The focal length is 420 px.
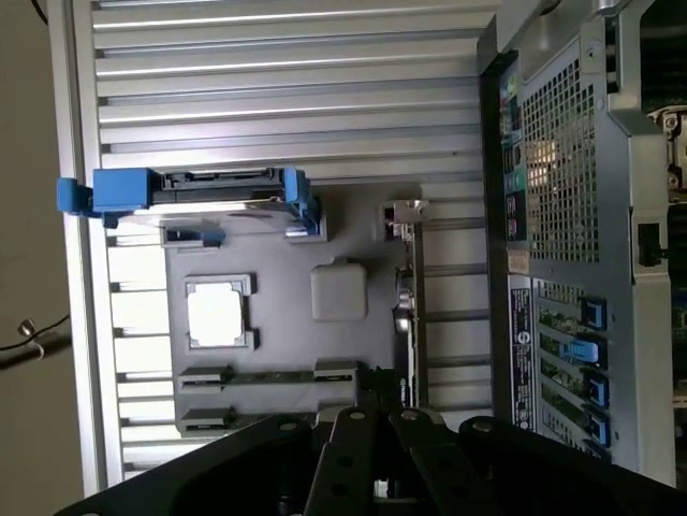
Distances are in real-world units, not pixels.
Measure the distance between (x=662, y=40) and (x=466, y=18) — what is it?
0.504 ft

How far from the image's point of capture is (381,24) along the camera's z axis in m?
0.354

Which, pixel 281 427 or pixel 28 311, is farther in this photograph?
pixel 28 311

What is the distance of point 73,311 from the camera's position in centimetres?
36.3

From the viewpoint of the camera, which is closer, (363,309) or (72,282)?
(363,309)

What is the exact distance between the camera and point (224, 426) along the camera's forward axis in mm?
339

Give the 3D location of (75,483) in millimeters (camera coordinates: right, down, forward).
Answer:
(-775, 639, 1212)

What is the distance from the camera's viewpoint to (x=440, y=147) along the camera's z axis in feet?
1.168

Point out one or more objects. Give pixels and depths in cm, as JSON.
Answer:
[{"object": "square processor", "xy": [217, 315], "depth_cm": 34.1}, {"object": "ram", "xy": [267, 378], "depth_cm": 34.2}, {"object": "grey holder", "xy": [336, 369], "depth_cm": 33.5}]

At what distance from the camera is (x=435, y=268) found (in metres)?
0.360

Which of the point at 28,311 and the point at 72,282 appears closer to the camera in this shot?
the point at 72,282

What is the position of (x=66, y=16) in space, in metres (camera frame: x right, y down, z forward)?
(-0.237, -0.211, 0.358)

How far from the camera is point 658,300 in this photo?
191 millimetres

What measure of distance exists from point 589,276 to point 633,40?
0.118 meters

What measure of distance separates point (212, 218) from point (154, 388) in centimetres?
20.6

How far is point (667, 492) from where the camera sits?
7.6 centimetres

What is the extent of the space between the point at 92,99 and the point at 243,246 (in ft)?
0.599

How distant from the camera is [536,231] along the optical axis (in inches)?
11.30
